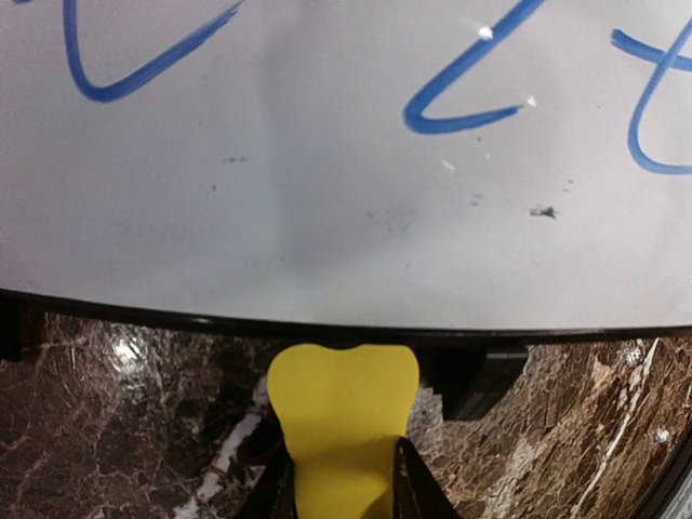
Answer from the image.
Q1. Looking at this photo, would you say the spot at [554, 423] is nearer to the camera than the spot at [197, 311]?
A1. No.

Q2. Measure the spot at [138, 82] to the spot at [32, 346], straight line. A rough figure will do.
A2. Approx. 9 cm.

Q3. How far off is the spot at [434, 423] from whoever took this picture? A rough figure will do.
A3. Approx. 12 cm.

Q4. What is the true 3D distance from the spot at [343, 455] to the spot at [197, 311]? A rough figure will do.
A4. Approx. 6 cm.

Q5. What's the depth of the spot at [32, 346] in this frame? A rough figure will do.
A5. Approx. 9 cm.

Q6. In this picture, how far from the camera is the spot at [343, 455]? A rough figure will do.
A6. Approx. 8 cm.

